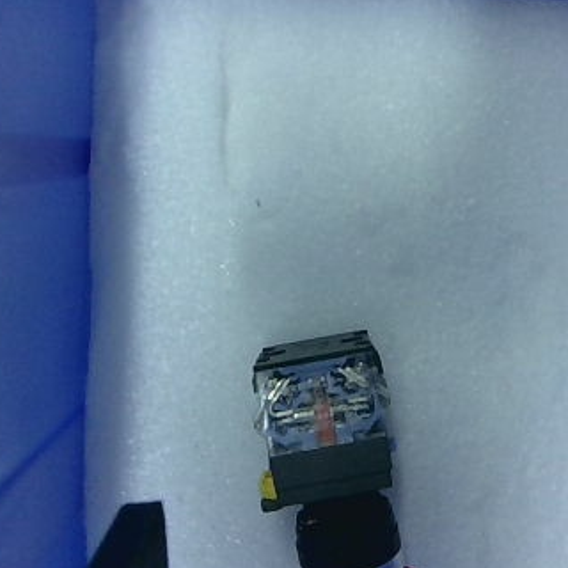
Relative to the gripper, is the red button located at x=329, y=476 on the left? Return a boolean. True
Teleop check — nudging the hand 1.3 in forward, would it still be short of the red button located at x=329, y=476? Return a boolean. True
